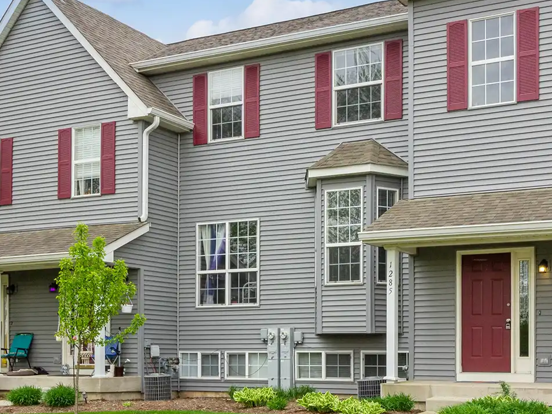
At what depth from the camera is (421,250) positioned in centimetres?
1400

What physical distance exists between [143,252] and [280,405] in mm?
4911

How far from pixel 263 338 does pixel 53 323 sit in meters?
5.16

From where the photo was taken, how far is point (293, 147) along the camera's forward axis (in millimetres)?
16582

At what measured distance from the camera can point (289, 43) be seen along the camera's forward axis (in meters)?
16.4

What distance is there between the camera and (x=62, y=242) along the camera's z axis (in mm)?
17244

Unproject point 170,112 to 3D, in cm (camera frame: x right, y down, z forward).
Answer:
(-210, -190, 1771)

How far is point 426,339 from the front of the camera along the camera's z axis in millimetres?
13793

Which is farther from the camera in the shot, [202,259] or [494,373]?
[202,259]

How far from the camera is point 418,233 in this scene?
1260 centimetres

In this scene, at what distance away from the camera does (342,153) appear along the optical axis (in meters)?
15.5

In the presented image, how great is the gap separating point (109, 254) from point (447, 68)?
22.7ft

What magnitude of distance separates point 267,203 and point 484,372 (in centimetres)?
561

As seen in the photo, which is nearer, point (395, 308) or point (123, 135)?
point (395, 308)

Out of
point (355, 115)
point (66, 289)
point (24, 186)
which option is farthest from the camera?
point (24, 186)

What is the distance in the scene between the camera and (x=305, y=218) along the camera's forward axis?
1624 cm

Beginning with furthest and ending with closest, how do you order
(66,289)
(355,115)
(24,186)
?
1. (24,186)
2. (355,115)
3. (66,289)

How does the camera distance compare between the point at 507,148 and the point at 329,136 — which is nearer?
the point at 507,148

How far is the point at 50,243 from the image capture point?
1736 centimetres

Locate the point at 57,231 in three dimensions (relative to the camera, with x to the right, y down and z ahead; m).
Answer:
(-4.39, 0.51, 17.95)

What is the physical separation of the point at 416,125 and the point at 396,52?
1.92 meters

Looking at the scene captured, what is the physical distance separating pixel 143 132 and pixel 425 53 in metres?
5.93

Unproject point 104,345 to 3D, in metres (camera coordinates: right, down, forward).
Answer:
(-2.97, 2.41, 15.36)
